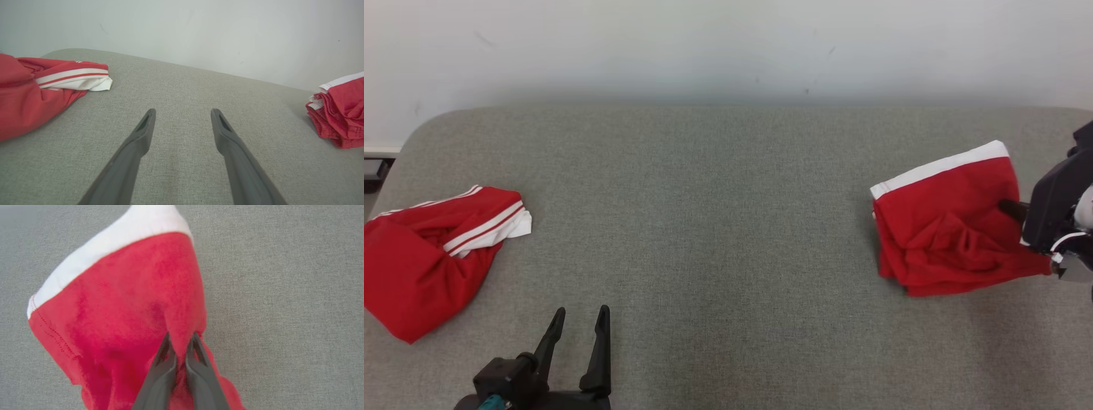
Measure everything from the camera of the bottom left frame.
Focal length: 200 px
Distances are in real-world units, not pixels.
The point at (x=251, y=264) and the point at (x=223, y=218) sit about 74 mm from each other.
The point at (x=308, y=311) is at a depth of 194 mm.
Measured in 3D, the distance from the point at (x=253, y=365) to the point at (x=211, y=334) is 52 mm.
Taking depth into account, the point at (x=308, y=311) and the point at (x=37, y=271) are 352 mm apart.
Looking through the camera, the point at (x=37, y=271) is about 281 mm away.
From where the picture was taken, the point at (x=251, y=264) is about 217 mm away.
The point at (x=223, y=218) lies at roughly 245 mm from the camera.
